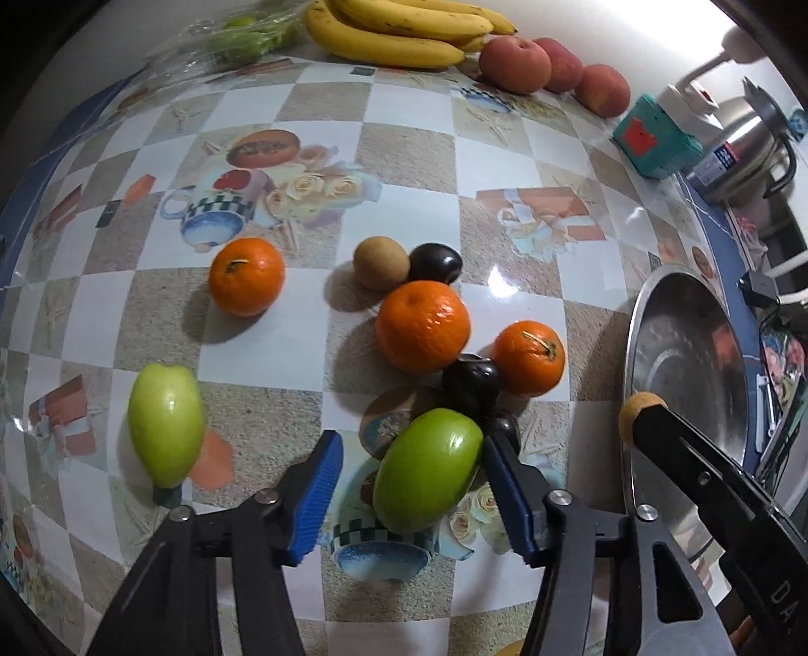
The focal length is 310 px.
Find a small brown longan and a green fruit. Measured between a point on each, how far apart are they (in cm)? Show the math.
Small brown longan: at (380, 258), depth ≈ 13.2 cm
Green fruit: at (427, 470), depth ≈ 10.1 cm
Difference in the image plane ≈ 8.5 cm
Depth difference = 13.2 − 10.1 = 3.1 cm
Total distance = √(difference in the image plane² + depth difference²) = √(8.5² + 3.1²) = 9.0 cm
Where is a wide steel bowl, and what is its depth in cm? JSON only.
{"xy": [663, 342], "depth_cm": 18.5}
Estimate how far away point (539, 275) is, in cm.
17.1
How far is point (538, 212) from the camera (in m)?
0.182
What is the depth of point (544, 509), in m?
0.070
